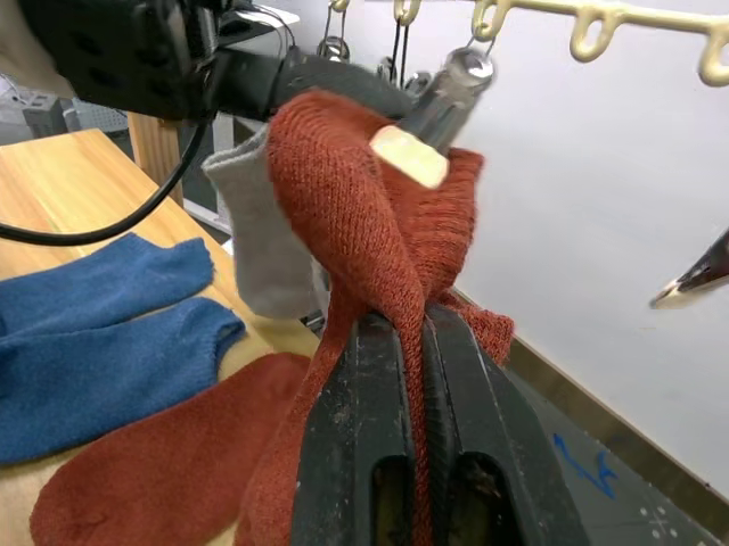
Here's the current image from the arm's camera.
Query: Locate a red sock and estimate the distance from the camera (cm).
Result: (x=365, y=228), 9.0 cm
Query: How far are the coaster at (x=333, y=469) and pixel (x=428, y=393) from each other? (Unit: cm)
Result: not in frame
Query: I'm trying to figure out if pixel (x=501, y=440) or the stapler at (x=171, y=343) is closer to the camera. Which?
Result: not in the image
